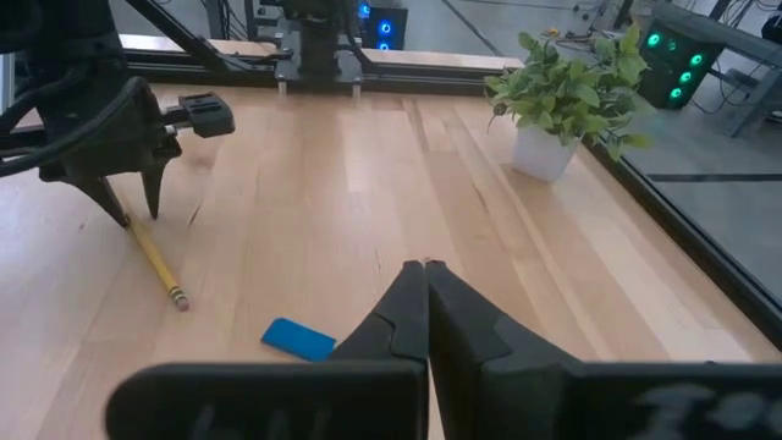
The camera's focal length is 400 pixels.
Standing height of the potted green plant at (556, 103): 155 mm
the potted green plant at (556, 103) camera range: 386 mm
